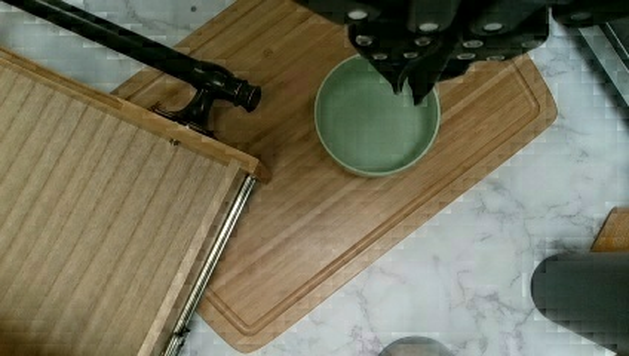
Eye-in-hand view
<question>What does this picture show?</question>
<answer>A green bowl sits on a wooden cutting board on a marble-patterned surface, beside what looks like an open wooden drawer with a black bar handle.</answer>
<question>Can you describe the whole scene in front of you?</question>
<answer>My dark gripper reaches in from the top of the view, over a green bowl resting on a wooden cutting board. The board lies on a white, grey-veined marble-patterned surface. On the left is what looks like an open wooden drawer with a metal rail and a black handle, and a dark grey rounded object is at the lower right.</answer>
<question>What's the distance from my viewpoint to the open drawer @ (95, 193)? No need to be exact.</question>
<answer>Around 44 cm.</answer>
